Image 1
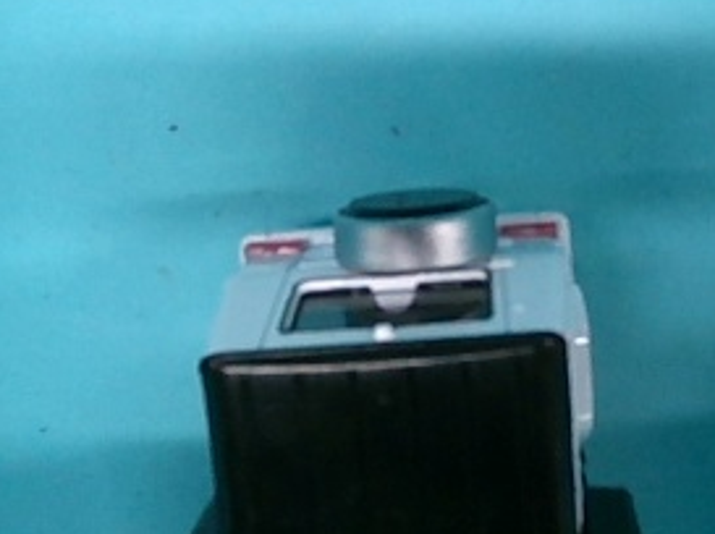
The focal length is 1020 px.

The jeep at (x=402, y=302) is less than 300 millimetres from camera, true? yes
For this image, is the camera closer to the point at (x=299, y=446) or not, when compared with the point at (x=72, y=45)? yes
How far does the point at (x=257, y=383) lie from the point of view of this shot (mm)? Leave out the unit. 126
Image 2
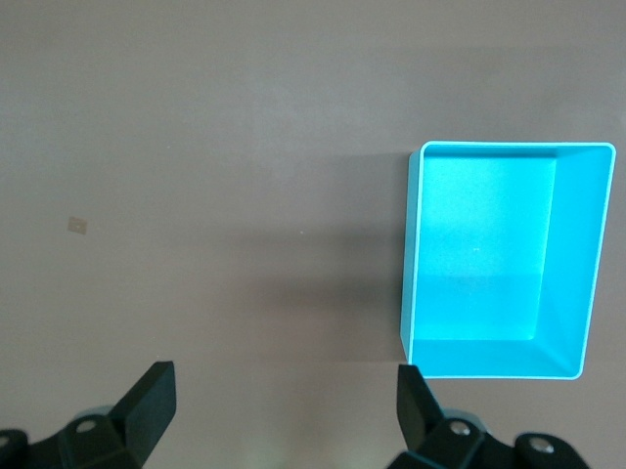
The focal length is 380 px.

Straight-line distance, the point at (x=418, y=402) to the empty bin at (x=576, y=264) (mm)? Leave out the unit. 521
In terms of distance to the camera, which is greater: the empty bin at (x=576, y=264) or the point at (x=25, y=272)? point at (x=25, y=272)
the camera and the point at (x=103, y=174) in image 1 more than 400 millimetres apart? no
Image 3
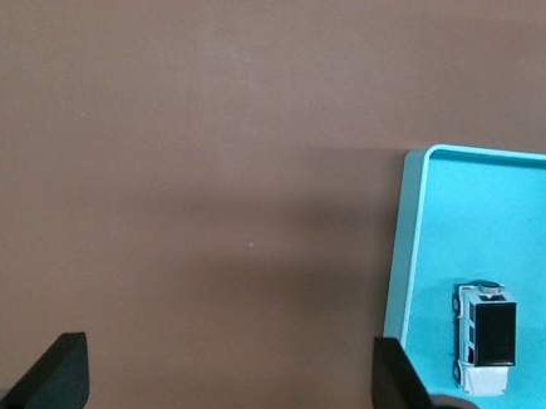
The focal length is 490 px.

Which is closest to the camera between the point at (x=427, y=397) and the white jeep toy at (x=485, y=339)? point at (x=427, y=397)
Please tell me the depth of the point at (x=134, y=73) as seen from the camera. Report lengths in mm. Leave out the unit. 523
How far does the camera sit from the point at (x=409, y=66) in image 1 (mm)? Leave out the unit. 168
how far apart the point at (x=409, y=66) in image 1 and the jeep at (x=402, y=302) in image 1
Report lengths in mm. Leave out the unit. 49
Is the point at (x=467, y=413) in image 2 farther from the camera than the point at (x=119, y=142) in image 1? yes
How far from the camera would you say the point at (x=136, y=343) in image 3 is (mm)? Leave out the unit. 571
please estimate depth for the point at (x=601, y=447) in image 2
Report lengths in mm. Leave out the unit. 647
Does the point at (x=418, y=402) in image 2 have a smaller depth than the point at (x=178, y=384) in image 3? yes
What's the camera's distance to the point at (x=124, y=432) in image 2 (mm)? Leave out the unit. 113
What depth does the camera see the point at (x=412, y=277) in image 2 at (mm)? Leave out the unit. 509
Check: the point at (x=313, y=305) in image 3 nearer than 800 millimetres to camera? yes
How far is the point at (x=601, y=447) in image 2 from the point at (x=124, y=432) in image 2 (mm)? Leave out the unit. 824
